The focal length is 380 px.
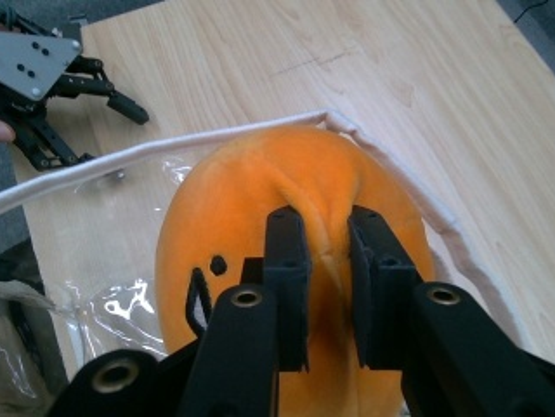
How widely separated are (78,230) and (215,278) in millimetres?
314

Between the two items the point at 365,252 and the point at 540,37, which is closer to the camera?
the point at 365,252

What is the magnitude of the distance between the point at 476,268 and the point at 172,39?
41.7 centimetres

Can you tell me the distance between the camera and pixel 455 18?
1.498 feet

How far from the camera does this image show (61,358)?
34.1 cm

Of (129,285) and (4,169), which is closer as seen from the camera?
(129,285)

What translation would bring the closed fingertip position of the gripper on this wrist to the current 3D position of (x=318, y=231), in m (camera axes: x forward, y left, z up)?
(-0.018, 0.002, 0.003)

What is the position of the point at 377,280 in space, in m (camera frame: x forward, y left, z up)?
(0.076, -0.020, -0.015)

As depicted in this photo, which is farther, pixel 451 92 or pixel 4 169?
pixel 4 169

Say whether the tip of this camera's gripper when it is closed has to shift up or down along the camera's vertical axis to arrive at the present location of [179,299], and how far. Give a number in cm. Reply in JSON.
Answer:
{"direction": "down", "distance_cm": 2.2}

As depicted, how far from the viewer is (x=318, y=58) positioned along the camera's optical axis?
1.431ft

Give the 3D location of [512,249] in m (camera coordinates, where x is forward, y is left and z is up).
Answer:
(0.366, -0.235, -0.041)

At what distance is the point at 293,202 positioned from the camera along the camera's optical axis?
0.10 m

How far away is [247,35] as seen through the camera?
0.45m

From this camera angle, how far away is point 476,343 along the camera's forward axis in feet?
0.19

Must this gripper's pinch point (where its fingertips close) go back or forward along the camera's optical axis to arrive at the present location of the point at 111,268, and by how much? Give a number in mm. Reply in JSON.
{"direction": "forward", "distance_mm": 248}

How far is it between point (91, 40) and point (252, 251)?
1.476ft

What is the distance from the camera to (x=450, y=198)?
1.257 ft

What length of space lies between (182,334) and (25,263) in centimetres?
40.6

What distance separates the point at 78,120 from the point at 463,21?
0.47m

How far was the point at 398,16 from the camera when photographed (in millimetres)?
456

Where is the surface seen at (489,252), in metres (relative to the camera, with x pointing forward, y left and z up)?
(0.366, -0.211, -0.044)

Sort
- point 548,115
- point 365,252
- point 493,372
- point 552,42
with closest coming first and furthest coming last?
point 493,372 → point 365,252 → point 548,115 → point 552,42

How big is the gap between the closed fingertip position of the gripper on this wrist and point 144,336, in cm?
28.3

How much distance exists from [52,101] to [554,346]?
565 mm

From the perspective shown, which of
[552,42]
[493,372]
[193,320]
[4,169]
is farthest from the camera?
[552,42]

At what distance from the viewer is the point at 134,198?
0.38 meters
